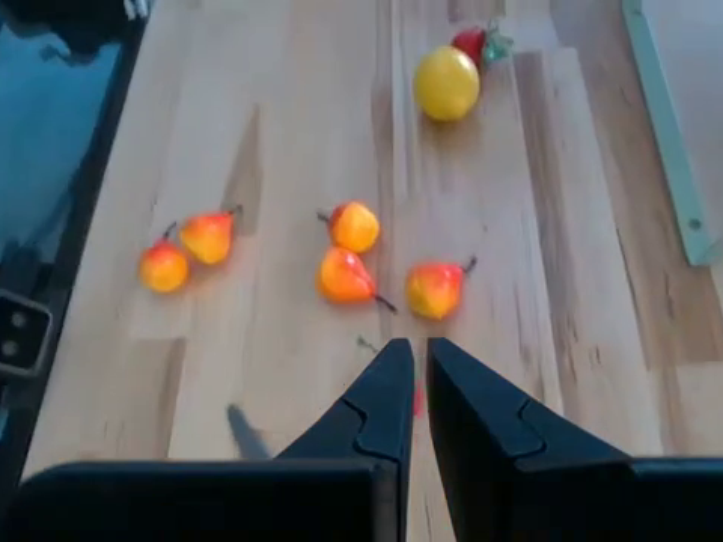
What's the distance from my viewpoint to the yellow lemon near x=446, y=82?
~30.7 centimeters.
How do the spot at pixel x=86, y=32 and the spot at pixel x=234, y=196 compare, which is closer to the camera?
The spot at pixel x=234, y=196.
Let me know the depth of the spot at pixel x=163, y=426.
~29.1 centimeters.
